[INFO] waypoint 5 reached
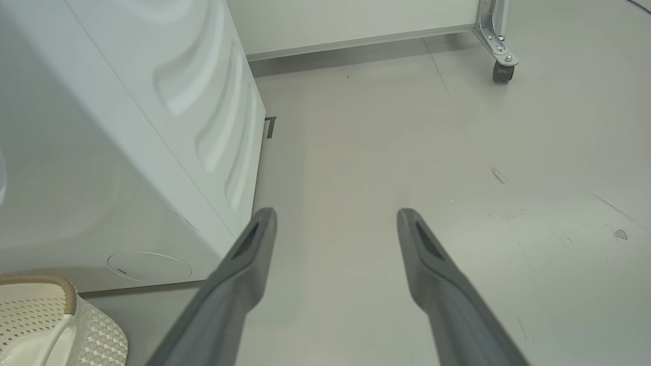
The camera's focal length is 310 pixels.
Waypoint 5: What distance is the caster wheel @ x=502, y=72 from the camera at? approximately 71.2 cm
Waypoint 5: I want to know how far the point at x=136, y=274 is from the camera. approximately 44.2 cm
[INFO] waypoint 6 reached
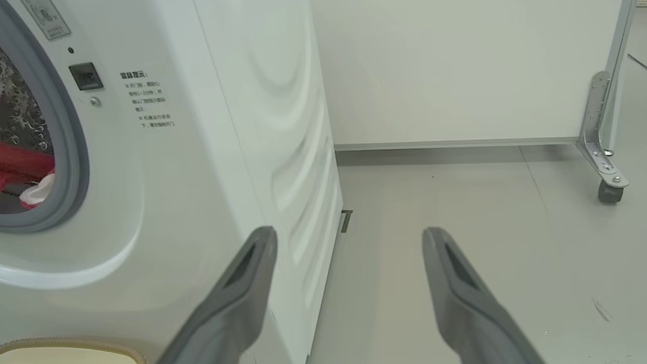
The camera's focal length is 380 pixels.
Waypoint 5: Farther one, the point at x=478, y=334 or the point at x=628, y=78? the point at x=628, y=78
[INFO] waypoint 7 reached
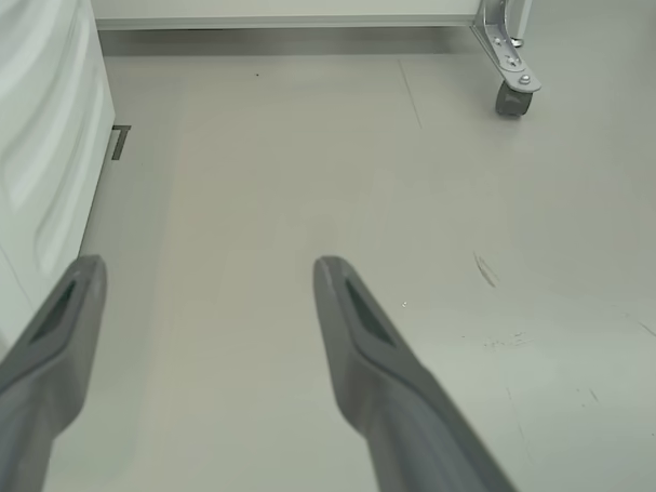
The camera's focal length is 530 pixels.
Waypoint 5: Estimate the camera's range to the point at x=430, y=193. approximately 55.6 cm
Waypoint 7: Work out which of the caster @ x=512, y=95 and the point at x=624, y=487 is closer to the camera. the point at x=624, y=487
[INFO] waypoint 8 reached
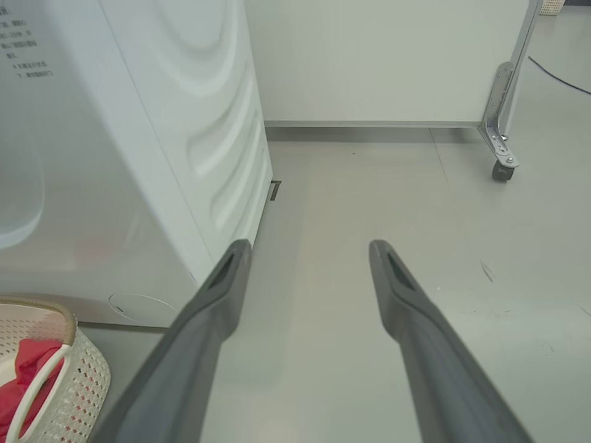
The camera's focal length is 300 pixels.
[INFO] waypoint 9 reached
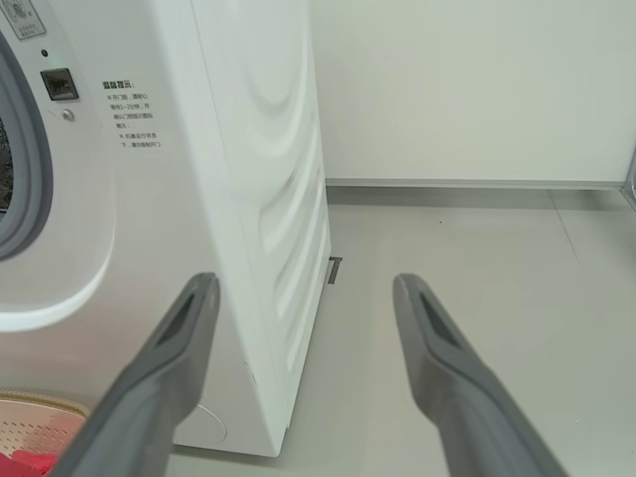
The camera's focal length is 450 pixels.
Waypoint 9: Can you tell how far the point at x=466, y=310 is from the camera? approximately 74.0 cm
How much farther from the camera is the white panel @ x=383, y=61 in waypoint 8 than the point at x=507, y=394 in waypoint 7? 18.2 cm
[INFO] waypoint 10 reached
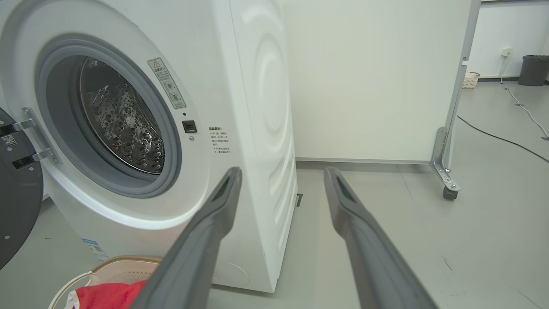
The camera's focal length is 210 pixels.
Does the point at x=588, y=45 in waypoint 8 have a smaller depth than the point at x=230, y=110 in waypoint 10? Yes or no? no
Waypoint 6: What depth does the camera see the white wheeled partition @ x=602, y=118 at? approximately 82.2 cm
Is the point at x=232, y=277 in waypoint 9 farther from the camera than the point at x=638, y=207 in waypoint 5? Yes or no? no
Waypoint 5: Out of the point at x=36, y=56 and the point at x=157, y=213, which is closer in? the point at x=36, y=56
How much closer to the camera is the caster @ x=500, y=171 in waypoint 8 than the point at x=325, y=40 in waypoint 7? 24.1 cm
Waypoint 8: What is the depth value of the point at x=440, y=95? approximately 76.8 cm
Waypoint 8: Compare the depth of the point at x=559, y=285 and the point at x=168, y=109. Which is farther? the point at x=559, y=285
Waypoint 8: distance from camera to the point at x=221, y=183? approximately 44.7 cm
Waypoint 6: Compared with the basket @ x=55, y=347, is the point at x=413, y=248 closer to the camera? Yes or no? no
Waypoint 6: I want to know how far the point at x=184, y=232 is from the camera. approximately 36.9 cm
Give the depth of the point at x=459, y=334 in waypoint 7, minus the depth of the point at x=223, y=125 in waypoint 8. 13.9 cm
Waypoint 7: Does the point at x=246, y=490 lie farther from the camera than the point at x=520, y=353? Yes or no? no
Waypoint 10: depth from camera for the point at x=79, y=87 approximately 46.1 cm
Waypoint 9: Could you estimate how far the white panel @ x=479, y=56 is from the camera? approximately 79.3 cm
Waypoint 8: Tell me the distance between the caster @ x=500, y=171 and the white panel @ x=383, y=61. approximately 38.8 cm
